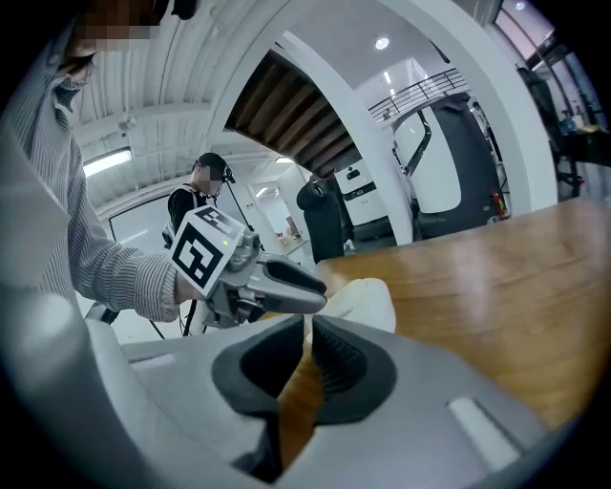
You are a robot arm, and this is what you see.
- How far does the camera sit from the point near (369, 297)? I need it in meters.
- The point near (369, 297) sits about 0.175 m away.
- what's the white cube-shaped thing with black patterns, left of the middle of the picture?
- it's a marker cube with black and white square codes on its faces, attached to a gripper.
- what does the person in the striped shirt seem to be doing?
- they seem to be using a hand-held gripper to handle a white object at the wooden table.
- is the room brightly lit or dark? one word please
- bright
